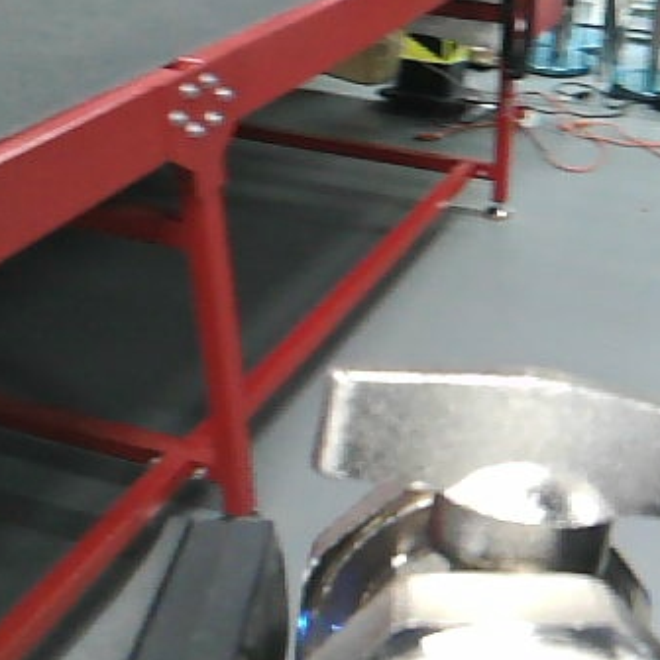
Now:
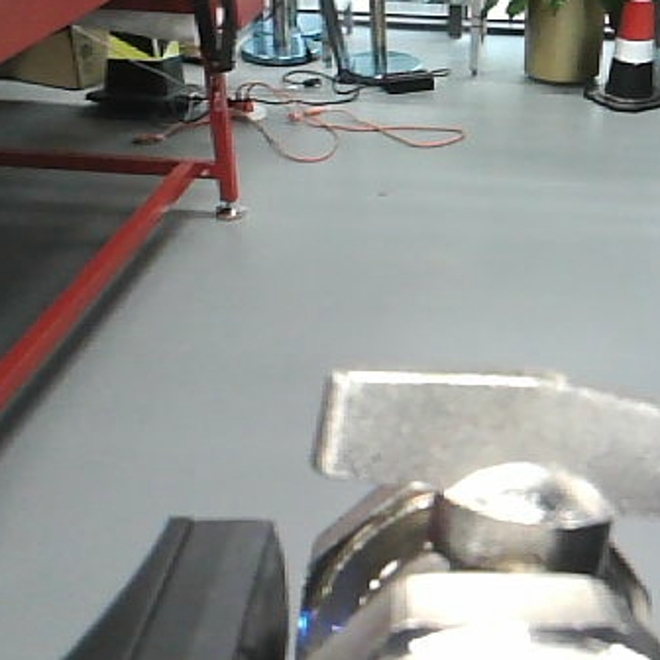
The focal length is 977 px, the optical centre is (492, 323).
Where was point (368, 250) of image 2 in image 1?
[625, 261]
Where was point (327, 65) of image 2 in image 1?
[599, 79]
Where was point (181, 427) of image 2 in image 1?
hidden
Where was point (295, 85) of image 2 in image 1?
[567, 96]
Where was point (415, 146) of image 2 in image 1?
out of view
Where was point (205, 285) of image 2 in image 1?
[470, 276]
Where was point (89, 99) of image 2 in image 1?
[380, 94]
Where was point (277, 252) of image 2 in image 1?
[539, 253]
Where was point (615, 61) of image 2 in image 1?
out of view
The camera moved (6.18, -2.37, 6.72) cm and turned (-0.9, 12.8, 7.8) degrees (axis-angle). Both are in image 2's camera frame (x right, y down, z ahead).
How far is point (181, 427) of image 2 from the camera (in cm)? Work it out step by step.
Match in image 1: hidden, so can't triangulate
Depth by eye ≈ 183.8 cm
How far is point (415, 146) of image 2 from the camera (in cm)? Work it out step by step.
Match in image 1: out of view, so can't triangulate
Depth by eye ≈ 306.8 cm
